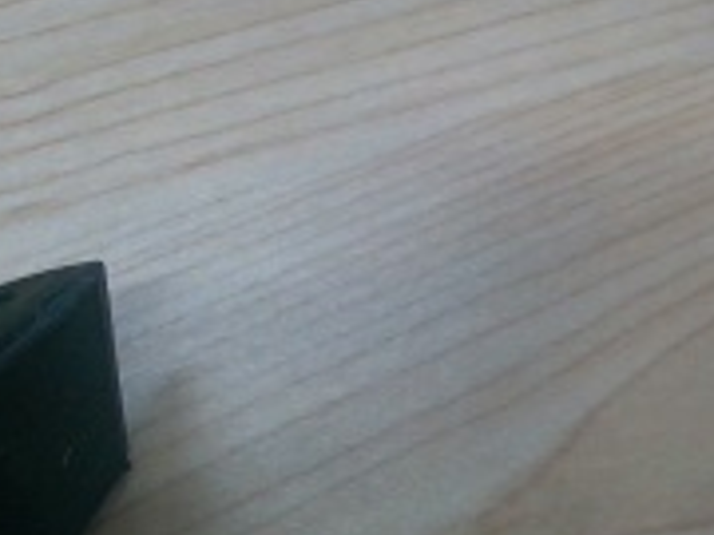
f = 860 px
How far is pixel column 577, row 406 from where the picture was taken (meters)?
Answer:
I'd say 0.097 meters.
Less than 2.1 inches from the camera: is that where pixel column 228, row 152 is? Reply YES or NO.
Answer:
NO.
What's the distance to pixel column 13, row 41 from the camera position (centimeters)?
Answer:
It's roughly 12.8 centimeters from the lens.
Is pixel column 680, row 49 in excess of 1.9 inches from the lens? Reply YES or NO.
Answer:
YES.
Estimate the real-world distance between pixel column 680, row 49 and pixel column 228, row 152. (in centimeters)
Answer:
Roughly 6.4 centimeters.
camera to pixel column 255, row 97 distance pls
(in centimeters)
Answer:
Pixel column 255, row 97 sits about 12.0 centimeters away.
